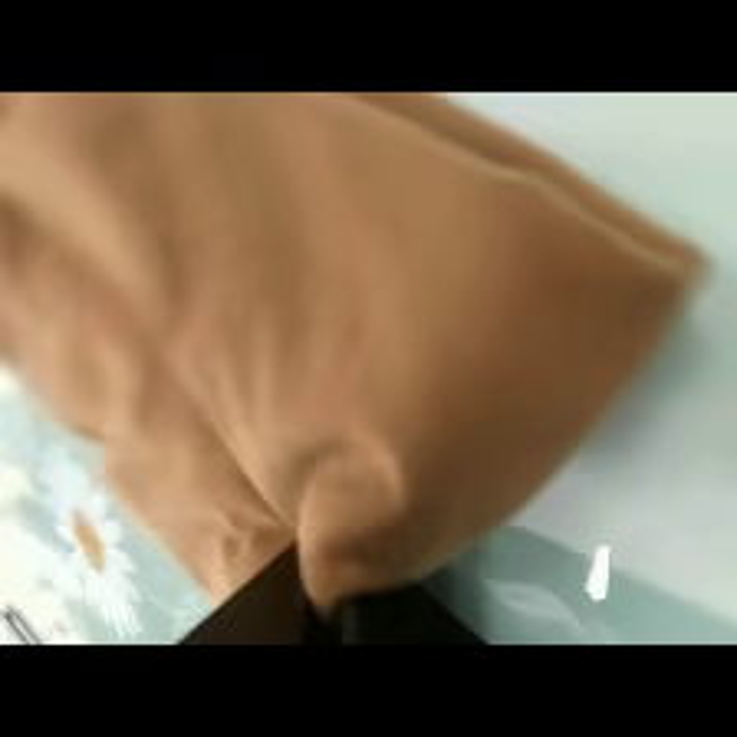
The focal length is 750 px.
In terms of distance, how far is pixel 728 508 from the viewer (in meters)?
0.133

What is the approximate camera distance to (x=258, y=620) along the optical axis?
0.457ft
